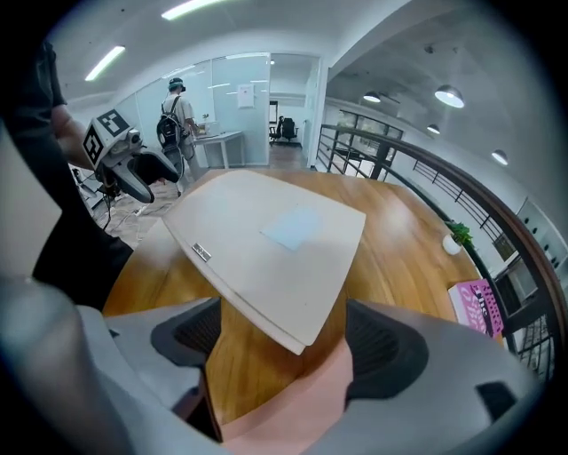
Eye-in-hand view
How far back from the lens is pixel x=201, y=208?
21.5 cm
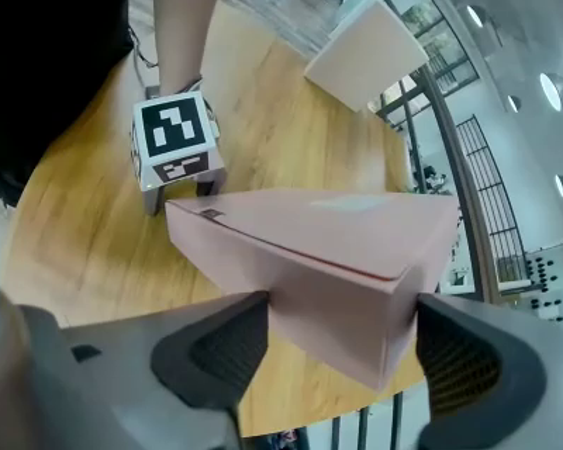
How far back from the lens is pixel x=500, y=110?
389.8 cm
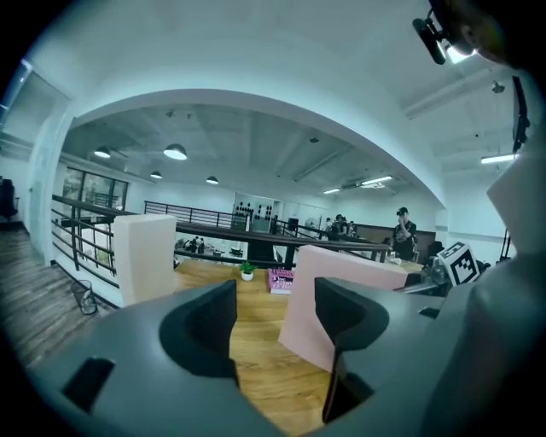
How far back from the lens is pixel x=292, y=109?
96.4 cm
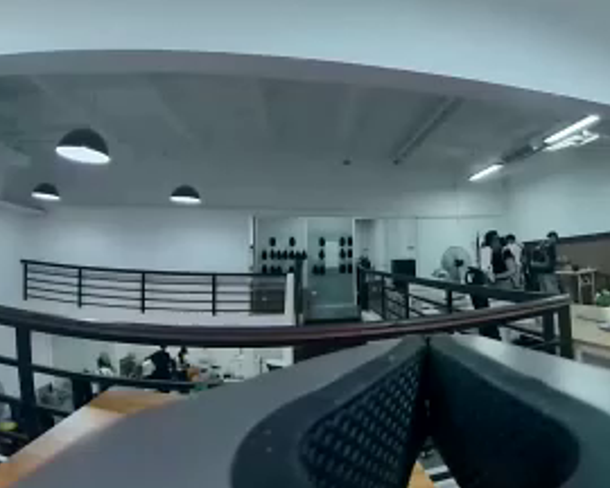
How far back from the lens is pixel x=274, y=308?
757.3 cm
